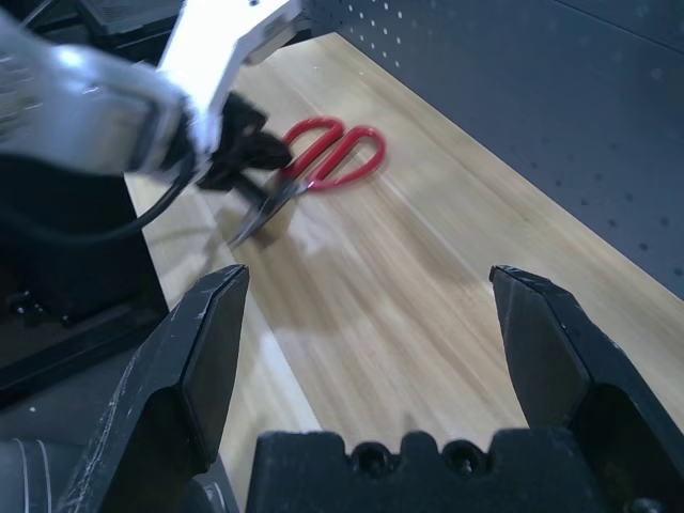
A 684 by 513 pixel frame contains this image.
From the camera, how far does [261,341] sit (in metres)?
0.258

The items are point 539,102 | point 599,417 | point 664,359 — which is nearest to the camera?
point 599,417

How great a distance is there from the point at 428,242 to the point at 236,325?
21.0 centimetres

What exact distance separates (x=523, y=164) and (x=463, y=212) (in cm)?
6.7

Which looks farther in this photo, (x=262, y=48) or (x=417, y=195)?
(x=417, y=195)

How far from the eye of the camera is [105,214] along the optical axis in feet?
2.547

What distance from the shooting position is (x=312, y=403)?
0.762ft

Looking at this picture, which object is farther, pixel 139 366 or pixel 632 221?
pixel 632 221

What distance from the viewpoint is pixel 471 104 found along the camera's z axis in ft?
1.166

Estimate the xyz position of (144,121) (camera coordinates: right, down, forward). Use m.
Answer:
(-0.104, -0.071, 0.224)

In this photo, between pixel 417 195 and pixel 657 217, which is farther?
pixel 417 195

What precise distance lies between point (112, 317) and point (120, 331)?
13.1 cm

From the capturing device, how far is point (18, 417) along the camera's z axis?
817 millimetres

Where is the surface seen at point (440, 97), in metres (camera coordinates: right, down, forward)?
(0.094, -0.144, 0.388)

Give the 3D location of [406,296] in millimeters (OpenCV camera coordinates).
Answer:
(44, 27, 273)

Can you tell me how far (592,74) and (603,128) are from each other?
0.110ft

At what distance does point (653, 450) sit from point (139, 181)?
37.5 centimetres

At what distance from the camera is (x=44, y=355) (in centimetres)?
81.7

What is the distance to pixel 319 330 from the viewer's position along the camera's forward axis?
26.1cm

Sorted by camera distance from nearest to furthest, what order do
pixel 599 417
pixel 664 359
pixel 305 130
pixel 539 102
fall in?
pixel 599 417 < pixel 664 359 < pixel 539 102 < pixel 305 130

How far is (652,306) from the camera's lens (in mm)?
258

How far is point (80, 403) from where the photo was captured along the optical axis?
0.827 m

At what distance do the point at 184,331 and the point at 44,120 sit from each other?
162 millimetres
